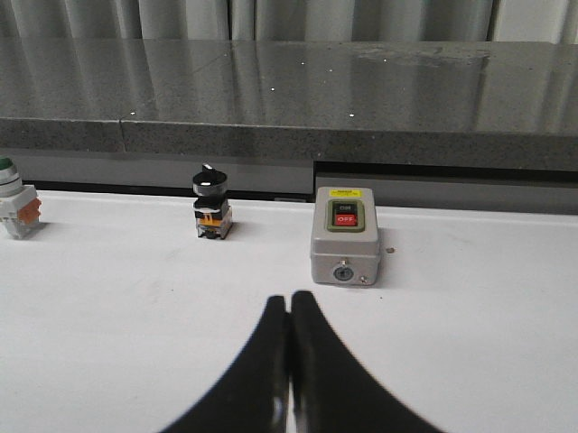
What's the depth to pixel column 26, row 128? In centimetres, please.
53.7

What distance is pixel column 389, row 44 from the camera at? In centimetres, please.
97.8

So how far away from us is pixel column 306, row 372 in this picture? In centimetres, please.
7.8

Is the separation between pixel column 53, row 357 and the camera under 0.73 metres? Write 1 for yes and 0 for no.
1

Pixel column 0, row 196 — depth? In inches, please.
17.6

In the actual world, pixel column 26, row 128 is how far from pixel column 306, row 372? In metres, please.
0.575

